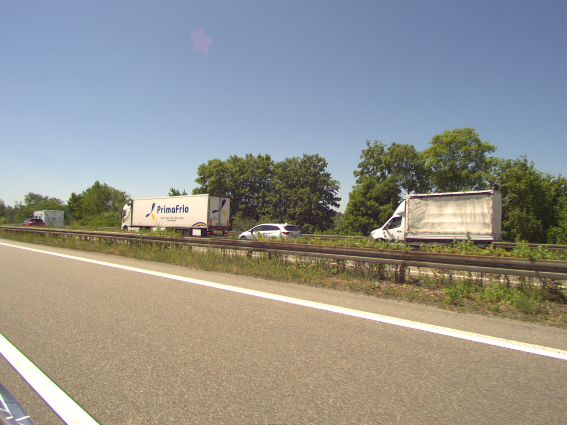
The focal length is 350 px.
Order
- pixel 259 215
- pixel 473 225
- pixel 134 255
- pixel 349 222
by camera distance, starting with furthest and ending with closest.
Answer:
pixel 259 215, pixel 349 222, pixel 473 225, pixel 134 255

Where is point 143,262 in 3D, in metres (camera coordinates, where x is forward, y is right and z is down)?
(11.92, -4.77, 1.66)

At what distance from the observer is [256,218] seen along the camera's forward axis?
44793 mm

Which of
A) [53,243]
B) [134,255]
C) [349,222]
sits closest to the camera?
[134,255]

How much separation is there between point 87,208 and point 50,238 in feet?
210

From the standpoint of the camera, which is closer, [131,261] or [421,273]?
[421,273]

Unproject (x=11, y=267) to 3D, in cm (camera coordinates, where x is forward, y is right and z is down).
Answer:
(1037, -814, 161)

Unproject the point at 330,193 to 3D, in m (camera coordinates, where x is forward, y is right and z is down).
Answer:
(39.26, 5.21, -2.05)

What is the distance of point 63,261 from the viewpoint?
11.9 meters

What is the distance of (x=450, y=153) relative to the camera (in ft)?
97.3

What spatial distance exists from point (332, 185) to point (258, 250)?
106 ft

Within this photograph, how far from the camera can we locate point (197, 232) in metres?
31.9

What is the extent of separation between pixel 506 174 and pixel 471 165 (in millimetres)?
3599

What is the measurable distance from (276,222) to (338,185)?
8316mm

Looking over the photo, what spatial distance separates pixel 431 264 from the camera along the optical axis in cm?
712

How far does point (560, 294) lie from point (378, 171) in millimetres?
28864

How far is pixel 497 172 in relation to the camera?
2710cm

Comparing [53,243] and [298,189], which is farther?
[298,189]

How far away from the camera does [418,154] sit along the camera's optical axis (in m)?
32.1

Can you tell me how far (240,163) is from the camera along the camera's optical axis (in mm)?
50071

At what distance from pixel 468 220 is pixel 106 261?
16.9 meters

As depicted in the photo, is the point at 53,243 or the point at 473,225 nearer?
the point at 473,225

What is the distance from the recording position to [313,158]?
129 feet
